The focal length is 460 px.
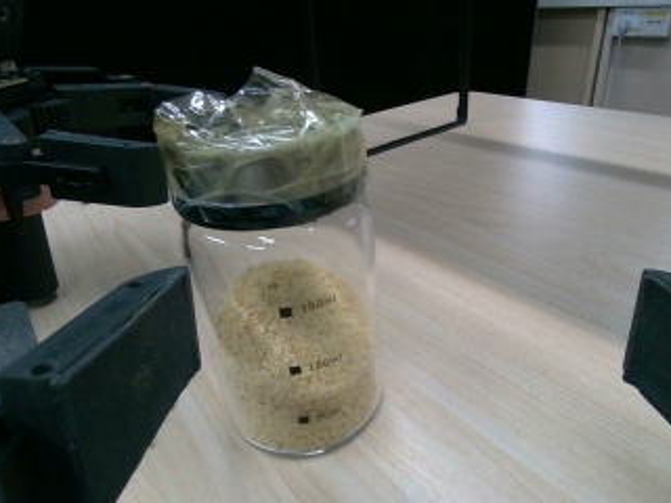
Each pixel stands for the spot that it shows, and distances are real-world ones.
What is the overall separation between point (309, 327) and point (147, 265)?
19.4cm

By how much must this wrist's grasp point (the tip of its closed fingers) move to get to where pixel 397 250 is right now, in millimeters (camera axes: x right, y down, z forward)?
(21, -7, 164)

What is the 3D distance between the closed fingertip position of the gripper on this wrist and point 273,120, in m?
0.050

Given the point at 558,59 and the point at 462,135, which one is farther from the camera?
the point at 558,59

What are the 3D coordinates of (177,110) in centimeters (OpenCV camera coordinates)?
(-3.9, -3.5, 11.4)

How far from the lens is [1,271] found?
242 millimetres

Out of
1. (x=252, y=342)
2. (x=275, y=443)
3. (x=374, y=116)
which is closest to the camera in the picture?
(x=252, y=342)

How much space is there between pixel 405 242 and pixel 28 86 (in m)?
0.206

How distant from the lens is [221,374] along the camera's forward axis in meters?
0.152

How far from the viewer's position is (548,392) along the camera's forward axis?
169 millimetres

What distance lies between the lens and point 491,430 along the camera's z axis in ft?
0.517

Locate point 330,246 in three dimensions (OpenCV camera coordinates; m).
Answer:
(-0.001, -0.001, 0.125)

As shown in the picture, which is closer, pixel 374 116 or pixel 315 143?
pixel 315 143

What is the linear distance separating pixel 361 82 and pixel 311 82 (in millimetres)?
809

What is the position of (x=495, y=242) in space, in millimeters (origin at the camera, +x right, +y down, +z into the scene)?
(99, -6, 274)

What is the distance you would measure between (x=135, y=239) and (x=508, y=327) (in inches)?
9.84

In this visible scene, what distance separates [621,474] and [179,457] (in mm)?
148

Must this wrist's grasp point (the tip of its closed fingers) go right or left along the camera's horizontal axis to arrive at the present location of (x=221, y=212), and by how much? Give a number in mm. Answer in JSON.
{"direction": "left", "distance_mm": 45}

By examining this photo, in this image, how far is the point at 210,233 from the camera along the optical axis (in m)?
0.121

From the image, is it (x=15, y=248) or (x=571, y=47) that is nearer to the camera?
(x=15, y=248)

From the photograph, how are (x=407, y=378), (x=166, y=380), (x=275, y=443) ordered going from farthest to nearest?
1. (x=407, y=378)
2. (x=275, y=443)
3. (x=166, y=380)

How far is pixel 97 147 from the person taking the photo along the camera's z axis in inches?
6.29

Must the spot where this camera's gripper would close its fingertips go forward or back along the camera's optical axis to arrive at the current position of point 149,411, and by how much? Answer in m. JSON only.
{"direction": "back", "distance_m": 0.035}

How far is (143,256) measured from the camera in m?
0.299

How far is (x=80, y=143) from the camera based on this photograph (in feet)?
0.526

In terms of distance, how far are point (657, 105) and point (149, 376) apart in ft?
5.952

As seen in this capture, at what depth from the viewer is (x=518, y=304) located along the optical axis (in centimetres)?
21.8
